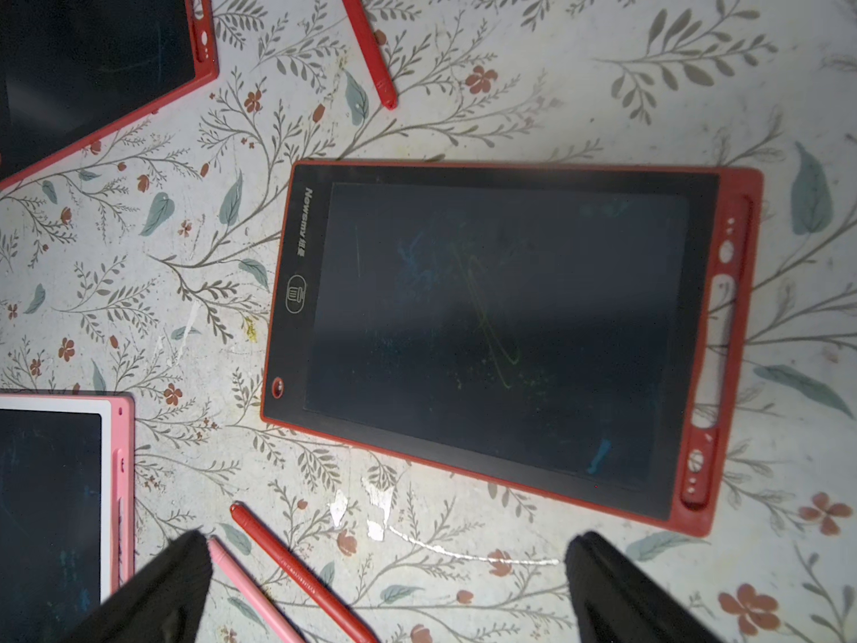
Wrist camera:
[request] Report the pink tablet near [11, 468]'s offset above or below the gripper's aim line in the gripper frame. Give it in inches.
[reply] down: 4.9in
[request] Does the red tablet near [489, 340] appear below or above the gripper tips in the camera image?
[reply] above
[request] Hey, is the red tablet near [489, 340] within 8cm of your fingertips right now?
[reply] no
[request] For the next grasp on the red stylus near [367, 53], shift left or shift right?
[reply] left
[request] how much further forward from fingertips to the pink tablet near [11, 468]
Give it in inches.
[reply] 6.0in
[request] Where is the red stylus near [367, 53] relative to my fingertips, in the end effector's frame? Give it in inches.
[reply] left: 0.7in, up: 4.9in, forward: 7.5in
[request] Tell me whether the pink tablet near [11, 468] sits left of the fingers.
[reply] yes
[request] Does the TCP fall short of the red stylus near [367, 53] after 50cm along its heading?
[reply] no
